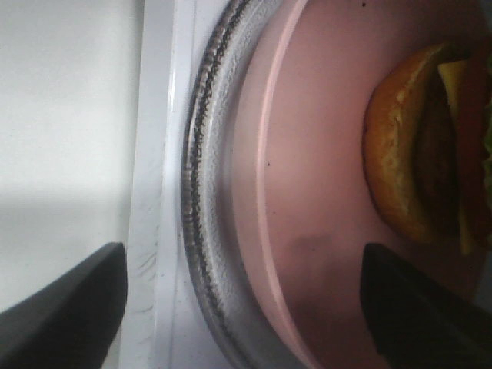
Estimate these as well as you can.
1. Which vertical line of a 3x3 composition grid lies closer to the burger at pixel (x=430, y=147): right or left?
right
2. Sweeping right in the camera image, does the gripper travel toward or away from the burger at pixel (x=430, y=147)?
toward
